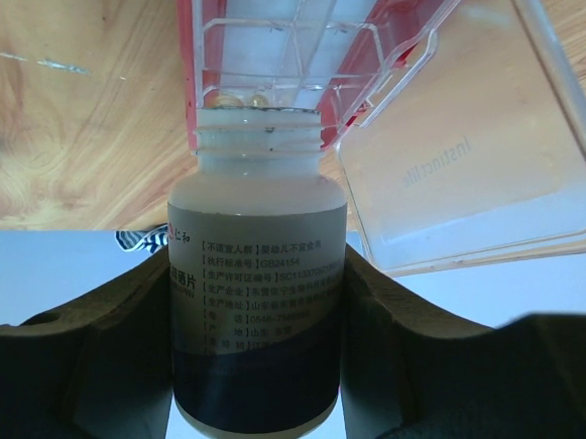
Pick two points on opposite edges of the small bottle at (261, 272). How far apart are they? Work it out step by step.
True size ≈ 4.5 cm
Edge pixels: (170, 272), (342, 272)
Size in pixels = 342 − 170 = 172 px
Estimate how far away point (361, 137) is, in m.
0.158
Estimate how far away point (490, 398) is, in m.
0.042
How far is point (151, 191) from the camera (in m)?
0.282
